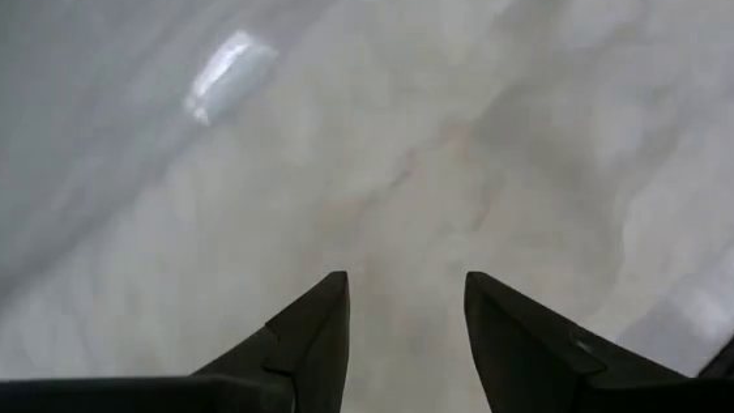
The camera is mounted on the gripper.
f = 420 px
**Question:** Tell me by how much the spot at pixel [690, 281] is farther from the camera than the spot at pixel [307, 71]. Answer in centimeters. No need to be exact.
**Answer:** Approx. 4cm.

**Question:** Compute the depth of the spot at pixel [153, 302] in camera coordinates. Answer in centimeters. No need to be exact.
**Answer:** Approx. 17cm.

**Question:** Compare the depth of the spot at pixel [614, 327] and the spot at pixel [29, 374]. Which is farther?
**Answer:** The spot at pixel [614, 327].

